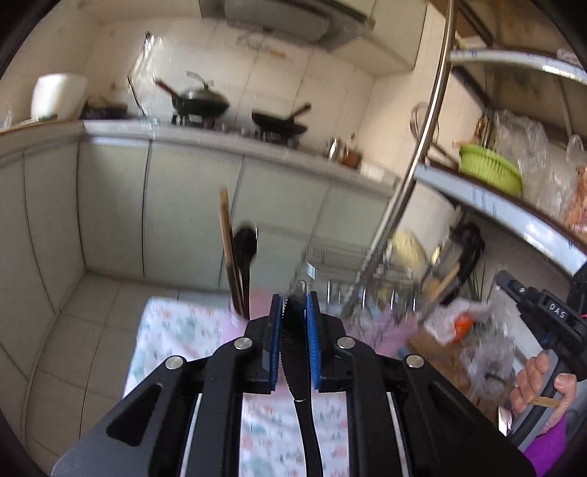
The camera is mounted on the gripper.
pixel [156, 178] z distance from camera: 0.75 meters
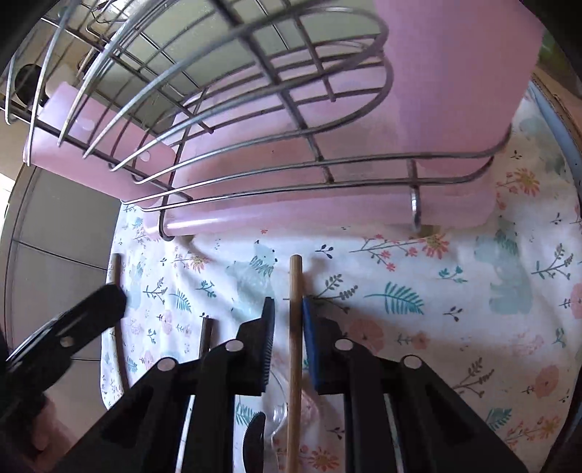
pixel [223, 262] z distance from camera: 0.16 meters
